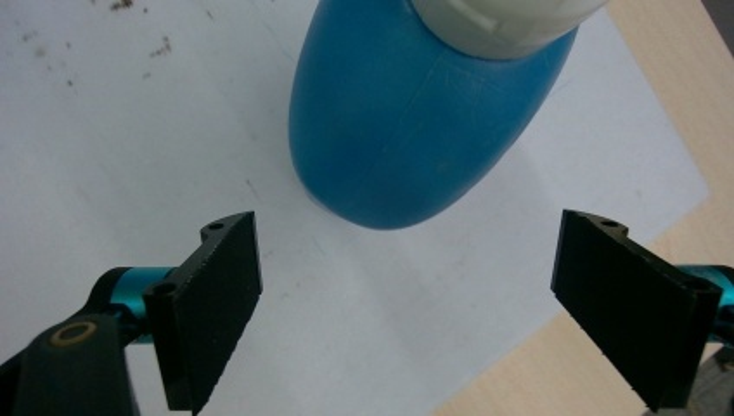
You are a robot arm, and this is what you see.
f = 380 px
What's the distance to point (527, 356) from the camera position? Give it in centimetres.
Estimated at 26.1 centimetres.

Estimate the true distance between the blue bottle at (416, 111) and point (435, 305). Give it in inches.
It's about 7.6 inches.

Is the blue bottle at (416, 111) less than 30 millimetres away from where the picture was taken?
no

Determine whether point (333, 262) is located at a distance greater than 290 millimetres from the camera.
no

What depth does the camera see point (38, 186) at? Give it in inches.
It's 8.3 inches away.

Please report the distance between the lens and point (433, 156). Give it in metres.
It's roughly 0.073 metres from the lens.

